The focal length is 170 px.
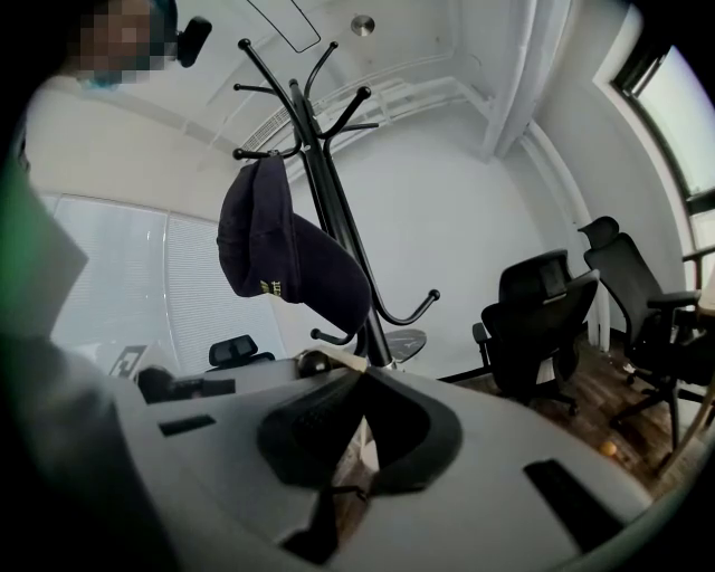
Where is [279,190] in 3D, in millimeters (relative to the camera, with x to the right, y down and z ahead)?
(-89, -103, 161)

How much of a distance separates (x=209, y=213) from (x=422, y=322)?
2.55m

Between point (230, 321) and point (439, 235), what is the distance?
217.6cm

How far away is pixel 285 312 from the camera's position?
6.612 feet

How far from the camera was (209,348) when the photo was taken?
1132 mm

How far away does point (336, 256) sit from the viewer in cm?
16.1

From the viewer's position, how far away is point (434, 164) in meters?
1.47

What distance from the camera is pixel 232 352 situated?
98.9 cm

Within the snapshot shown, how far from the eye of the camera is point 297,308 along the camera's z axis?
6.465ft

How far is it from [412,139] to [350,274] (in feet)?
7.35

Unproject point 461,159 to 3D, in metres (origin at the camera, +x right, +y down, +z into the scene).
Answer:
(1.048, -1.299, 1.358)

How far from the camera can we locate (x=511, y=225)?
1212 mm

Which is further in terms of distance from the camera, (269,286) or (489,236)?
(489,236)

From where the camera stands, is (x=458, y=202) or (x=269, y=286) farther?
(x=458, y=202)

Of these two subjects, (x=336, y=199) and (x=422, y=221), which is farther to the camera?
(x=422, y=221)

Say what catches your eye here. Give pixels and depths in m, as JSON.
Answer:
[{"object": "black cap", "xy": [279, 251], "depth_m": 0.154}]

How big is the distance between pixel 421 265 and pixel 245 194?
5.035 feet

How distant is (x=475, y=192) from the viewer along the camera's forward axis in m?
1.33
